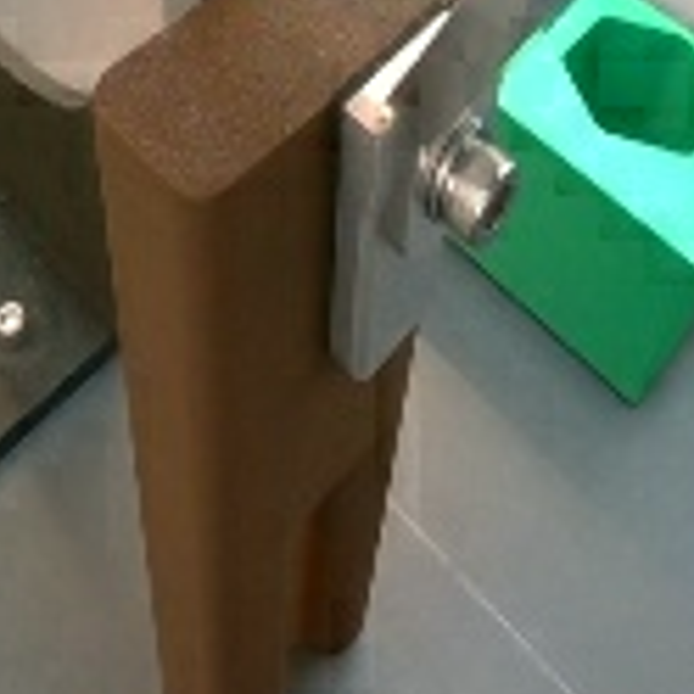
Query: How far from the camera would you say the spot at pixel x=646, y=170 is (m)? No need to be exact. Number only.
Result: 0.27
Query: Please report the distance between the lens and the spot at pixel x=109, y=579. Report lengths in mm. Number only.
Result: 240
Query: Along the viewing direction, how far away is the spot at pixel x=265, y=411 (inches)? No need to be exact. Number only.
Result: 6
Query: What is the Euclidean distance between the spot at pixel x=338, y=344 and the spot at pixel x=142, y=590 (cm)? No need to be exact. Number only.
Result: 12
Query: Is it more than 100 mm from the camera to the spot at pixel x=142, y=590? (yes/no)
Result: Yes
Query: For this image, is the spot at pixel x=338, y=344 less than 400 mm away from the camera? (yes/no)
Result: Yes
